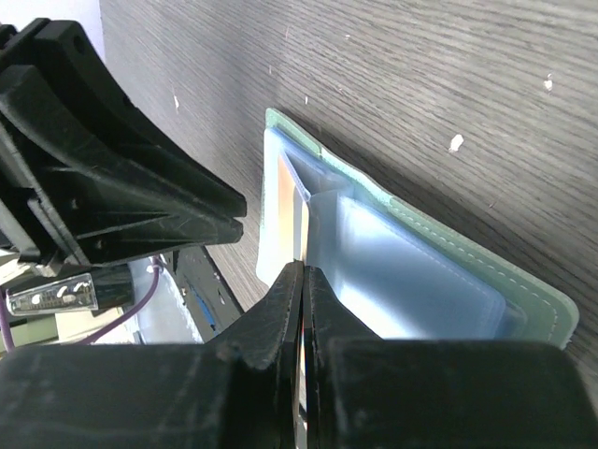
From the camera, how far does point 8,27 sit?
0.568ft

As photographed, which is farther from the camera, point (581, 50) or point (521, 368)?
point (581, 50)

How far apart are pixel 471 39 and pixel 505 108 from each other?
21 mm

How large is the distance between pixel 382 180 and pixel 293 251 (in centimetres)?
4.6

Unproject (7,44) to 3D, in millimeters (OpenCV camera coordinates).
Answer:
(-115, -71, 161)

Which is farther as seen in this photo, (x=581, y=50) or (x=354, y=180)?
(x=354, y=180)

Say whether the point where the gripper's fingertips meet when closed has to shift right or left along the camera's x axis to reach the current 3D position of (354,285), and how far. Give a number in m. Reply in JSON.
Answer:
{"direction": "right", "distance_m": 0.019}

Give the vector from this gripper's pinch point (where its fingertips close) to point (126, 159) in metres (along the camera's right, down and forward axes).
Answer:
(-0.079, -0.047, 0.035)

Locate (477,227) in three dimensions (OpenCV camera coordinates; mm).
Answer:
(53, 1, 117)

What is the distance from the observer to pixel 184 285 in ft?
1.367

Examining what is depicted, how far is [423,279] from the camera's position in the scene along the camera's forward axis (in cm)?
12.0

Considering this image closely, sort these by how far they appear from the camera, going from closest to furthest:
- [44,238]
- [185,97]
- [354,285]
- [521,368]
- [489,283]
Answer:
[521,368] < [489,283] < [354,285] < [44,238] < [185,97]

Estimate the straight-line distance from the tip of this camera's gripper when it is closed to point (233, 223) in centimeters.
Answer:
7.4

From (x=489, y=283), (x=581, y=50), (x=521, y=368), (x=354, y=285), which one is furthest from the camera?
(x=354, y=285)

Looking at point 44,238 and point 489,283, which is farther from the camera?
point 44,238

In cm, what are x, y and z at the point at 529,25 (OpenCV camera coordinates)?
(5.5, -4.7, 9.4)

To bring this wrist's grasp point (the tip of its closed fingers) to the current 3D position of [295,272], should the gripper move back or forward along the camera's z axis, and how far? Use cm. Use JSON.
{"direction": "back", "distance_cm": 2.0}

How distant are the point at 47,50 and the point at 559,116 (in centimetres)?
19.0

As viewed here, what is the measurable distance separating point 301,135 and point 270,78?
0.041m

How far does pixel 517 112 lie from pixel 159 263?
0.489 meters

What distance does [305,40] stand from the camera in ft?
0.561

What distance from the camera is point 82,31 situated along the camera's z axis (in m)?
0.182

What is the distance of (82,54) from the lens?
18.0cm

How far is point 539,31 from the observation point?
93 millimetres

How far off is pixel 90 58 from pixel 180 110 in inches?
5.95

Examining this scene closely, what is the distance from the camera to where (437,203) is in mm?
128

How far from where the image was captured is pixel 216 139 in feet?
0.916
